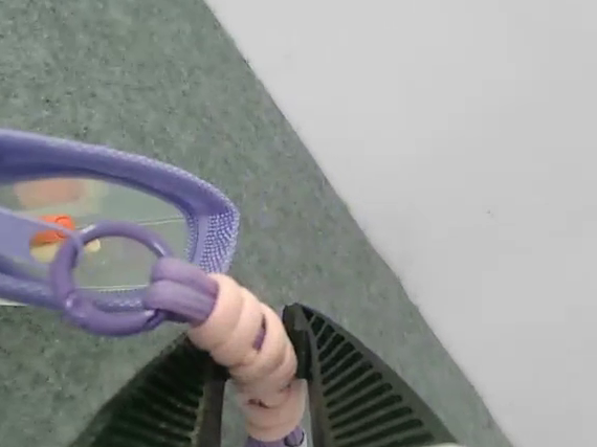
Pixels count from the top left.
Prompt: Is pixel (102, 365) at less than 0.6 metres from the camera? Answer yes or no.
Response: Yes

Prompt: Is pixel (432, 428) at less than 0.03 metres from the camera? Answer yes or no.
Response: No

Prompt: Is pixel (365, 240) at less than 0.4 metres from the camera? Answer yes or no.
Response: No

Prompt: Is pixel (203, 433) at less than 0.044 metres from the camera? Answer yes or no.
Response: No

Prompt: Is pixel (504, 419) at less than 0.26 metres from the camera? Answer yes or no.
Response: No

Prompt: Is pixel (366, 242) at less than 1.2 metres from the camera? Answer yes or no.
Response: Yes

